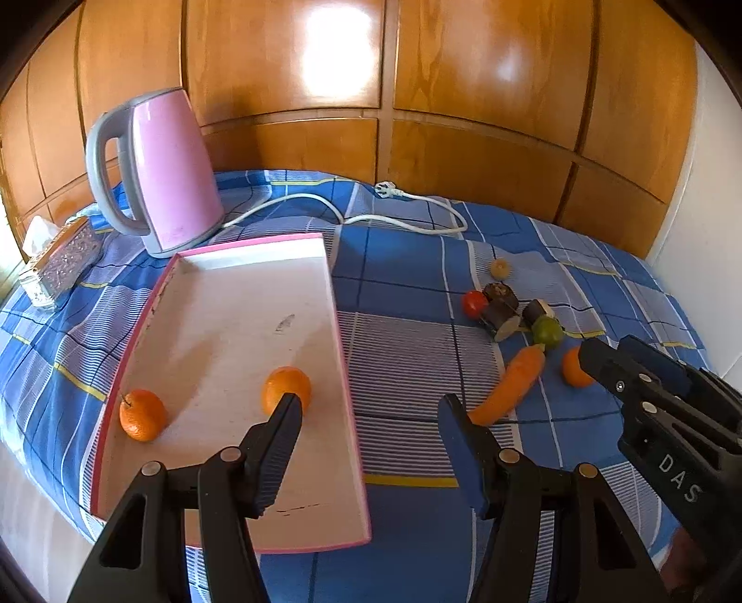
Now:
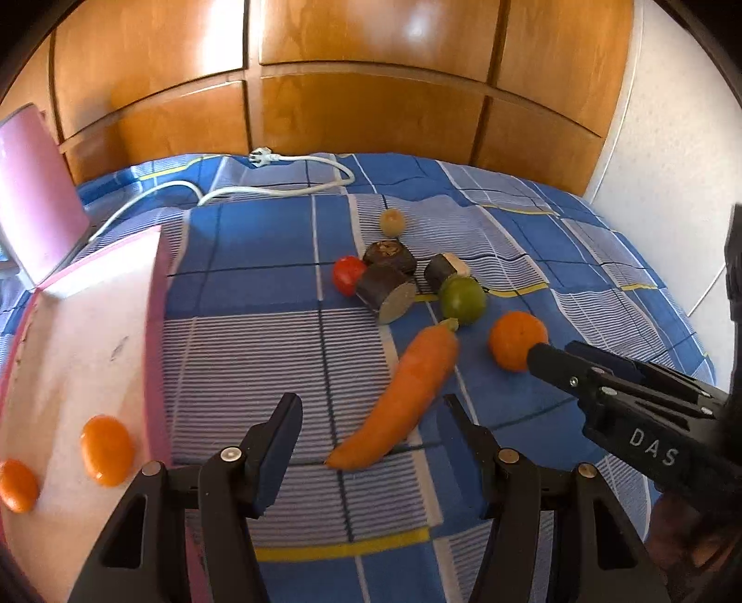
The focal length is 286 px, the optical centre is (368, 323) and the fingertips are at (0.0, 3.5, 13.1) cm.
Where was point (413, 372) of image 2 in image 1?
[519, 371]
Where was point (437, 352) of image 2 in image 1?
[533, 362]
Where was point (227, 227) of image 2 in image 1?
[373, 247]
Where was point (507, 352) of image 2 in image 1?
[572, 374]
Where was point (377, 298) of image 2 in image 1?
[496, 323]
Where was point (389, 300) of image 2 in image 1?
[504, 326]
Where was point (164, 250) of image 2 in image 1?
[326, 254]
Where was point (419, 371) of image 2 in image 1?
[523, 370]
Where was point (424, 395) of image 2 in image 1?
[523, 388]
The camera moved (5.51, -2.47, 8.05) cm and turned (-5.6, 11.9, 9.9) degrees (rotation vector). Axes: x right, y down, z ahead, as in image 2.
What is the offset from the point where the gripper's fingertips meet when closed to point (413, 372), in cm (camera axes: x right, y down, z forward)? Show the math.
In image 1: (519, 371)
Lens distortion: large, but it mostly cancels out here
Corrected for the turn = (519, 371) rotated by (5.6, -11.9, -9.9) degrees = (452, 321)
Disparity in y = 321 - 372 = -51 px
Pixels from centre = 321 - 323 = -2 px
Depth = (focal length * move down - pixels from centre * move ahead) / disparity = (286 * (-2.47) - (-2) * 8.05) / (-51) = (-706.42 - (-16.1)) / (-51) = -690.32 / (-51) = 13.5 cm
Right of the camera = (x - centre x) * depth / focal length = (413 - 368) * 13.5 / 286 = 2.1 cm
Down from the camera = (y - centre y) * depth / focal length = (372 - 323) * 13.5 / 286 = 2.3 cm
Offset = (right, down, depth) - fingertips = (2.1, 2.3, 13.5) - (0.0, 3.5, 13.1) = (2.1, -1.2, 0.4) cm
Between the fingers? maybe
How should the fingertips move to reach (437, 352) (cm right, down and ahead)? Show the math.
In image 1: (533, 362)
Lens distortion: large, but it mostly cancels out here
Corrected for the turn = (533, 362) rotated by (5.6, -11.9, -9.9) degrees = (463, 310)
Disparity in y = 310 - 352 = -42 px
Pixels from centre = 310 - 323 = -13 px
Depth = (focal length * move down - pixels from centre * move ahead) / disparity = (286 * (-2.47) - (-13) * 8.05) / (-42) = (-706.42 - (-104.65)) / (-42) = -601.77 / (-42) = 14.3 cm
Right of the camera = (x - centre x) * depth / focal length = (437 - 368) * 14.3 / 286 = 3.5 cm
Down from the camera = (y - centre y) * depth / focal length = (352 - 323) * 14.3 / 286 = 1.5 cm
Offset = (right, down, depth) - fingertips = (3.5, 1.5, 14.3) - (0.0, 3.5, 13.1) = (3.5, -2.0, 1.2) cm
Between the fingers? no
